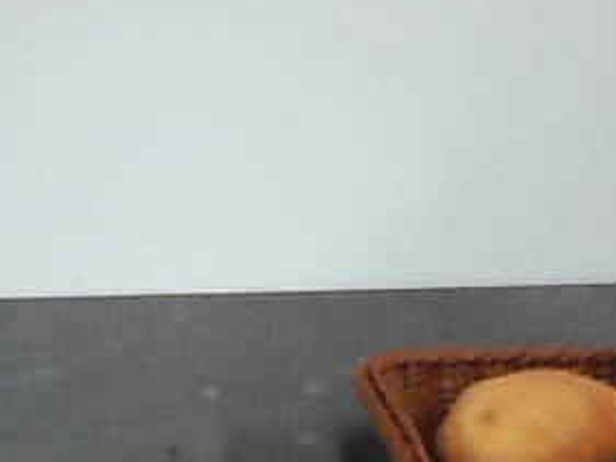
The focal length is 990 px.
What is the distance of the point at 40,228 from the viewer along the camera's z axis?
0.751 m

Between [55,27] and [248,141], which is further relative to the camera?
[248,141]

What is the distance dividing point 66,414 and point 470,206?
1.281 feet

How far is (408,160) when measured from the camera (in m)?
0.795

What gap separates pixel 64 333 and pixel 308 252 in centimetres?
21.3

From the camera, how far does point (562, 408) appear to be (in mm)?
447

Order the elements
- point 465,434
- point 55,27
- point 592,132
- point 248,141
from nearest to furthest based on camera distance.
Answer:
point 465,434
point 55,27
point 248,141
point 592,132

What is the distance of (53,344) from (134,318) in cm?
7.5

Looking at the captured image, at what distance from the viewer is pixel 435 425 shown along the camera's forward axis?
50.2cm

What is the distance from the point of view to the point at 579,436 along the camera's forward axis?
444 millimetres

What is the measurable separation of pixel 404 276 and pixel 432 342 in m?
0.125

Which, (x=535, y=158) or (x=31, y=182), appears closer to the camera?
(x=31, y=182)

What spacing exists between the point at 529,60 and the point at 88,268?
0.368 meters

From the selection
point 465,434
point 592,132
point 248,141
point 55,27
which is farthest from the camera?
point 592,132

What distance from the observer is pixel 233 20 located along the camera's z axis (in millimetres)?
739

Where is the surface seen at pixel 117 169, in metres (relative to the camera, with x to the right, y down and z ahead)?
(-0.144, -0.047, 0.751)

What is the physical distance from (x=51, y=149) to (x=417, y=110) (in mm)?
278

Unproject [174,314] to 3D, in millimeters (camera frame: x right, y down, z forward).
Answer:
(-100, 62, 739)

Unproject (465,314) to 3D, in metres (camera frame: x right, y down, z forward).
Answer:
(0.117, 0.063, 0.767)

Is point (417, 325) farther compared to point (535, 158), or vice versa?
point (535, 158)

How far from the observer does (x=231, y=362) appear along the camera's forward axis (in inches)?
25.66

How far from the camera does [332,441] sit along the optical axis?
54.8 centimetres

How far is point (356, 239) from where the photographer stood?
80.7cm
